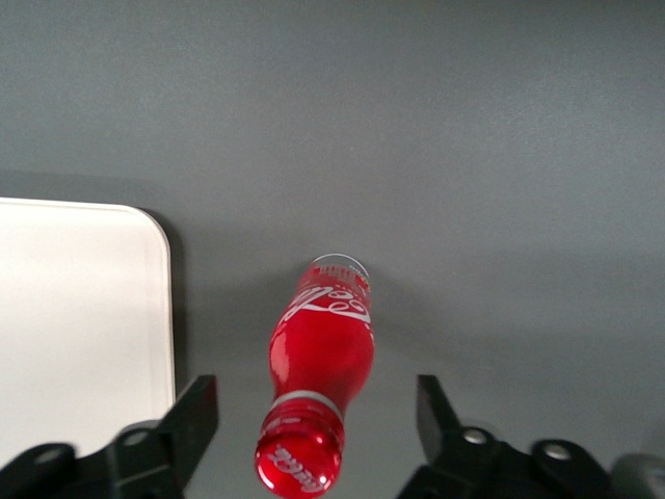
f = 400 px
| camera range to pixel 363,182 | 28.0 cm. |
| farther object (pixel 97,353 | pixel 327,41) | Pixel 97,353. |
| distance from pixel 363,182 to pixel 97,353 | 24.5 cm. |
| pixel 350,68 camera range | 26.6 cm. |
| viewer distance to pixel 73,288 | 29.9 cm. |
| pixel 2,169 distance to camera | 28.4 cm. |
| measured depth of pixel 339,116 | 27.2 cm. |
